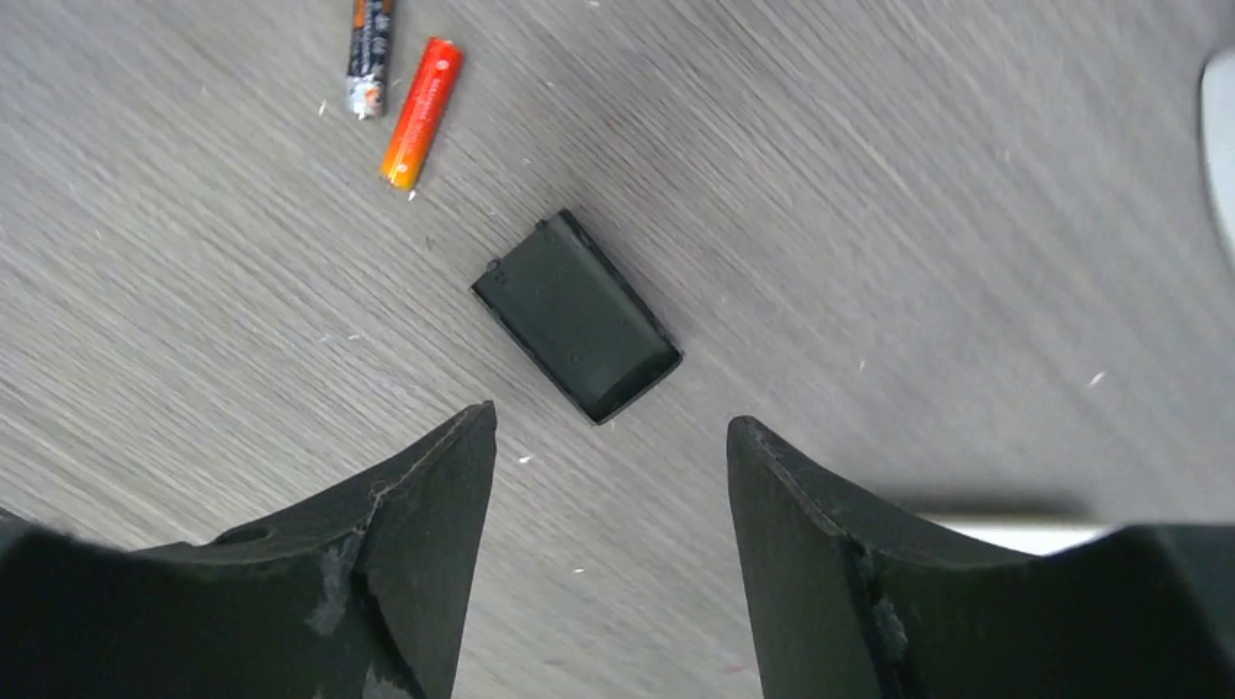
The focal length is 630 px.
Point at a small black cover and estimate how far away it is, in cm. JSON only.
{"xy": [555, 291], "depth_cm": 20.3}
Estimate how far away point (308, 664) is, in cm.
6.3
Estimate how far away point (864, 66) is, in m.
0.193
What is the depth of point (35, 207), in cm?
18.4
